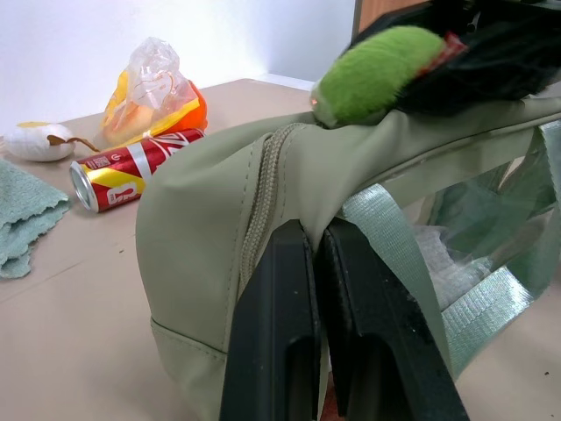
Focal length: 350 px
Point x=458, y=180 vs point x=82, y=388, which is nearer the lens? point x=458, y=180
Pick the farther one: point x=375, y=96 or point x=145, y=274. point x=145, y=274
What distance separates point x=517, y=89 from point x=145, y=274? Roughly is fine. about 163 millimetres
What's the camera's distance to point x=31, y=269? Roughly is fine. about 277 millimetres
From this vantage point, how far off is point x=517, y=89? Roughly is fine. about 132 millimetres
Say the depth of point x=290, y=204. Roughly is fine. about 103 millimetres
